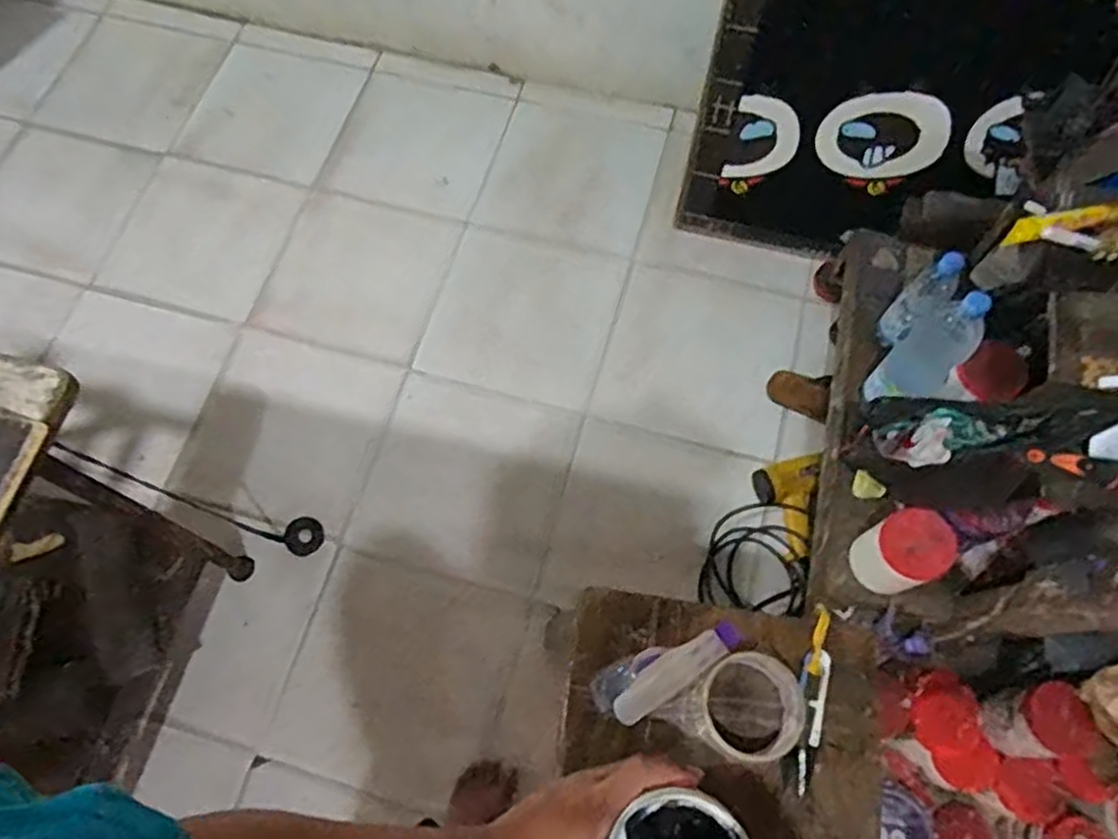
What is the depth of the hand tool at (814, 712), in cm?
64.8
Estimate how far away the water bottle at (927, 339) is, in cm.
110.2
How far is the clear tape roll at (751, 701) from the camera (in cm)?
63.8
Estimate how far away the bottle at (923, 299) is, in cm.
119.7
